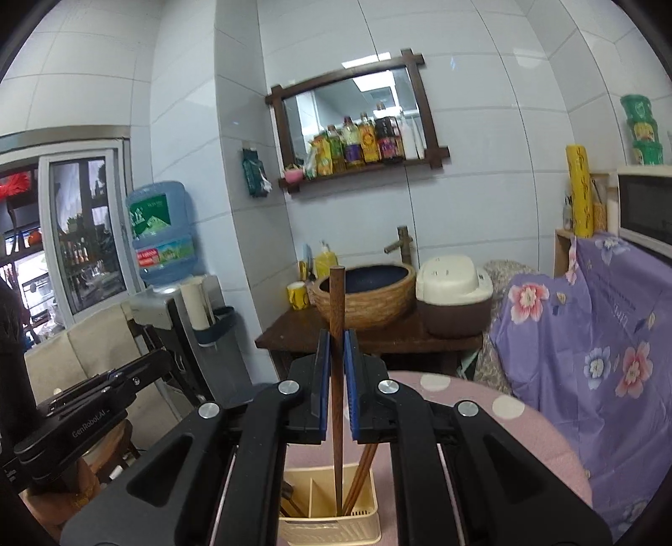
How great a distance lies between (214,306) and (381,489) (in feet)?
2.920

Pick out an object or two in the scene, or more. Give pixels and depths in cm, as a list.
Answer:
- brown chopstick (337, 294): 12.1 cm
- table (525, 429): 30.9 cm

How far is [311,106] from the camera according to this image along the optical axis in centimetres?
105.5

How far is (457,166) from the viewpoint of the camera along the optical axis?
0.942m

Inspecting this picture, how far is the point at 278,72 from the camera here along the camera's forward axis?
40.54 inches

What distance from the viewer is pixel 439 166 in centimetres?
94.9

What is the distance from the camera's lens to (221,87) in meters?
0.774

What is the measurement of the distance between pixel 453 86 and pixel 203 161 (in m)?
1.096

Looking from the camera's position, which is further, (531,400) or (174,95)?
(174,95)

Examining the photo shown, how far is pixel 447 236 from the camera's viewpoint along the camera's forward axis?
1045mm

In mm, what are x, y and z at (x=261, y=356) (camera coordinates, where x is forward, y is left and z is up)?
(1028, 321, -366)

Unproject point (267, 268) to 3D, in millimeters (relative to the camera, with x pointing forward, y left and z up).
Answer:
(1056, 288, 10)

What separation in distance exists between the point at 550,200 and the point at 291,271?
128.3 centimetres

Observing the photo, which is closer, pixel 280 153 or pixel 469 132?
pixel 469 132

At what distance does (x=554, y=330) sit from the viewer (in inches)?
20.45

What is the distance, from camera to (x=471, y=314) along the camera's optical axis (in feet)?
2.046

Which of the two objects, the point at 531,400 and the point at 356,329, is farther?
the point at 356,329

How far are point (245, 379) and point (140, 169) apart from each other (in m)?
1.125
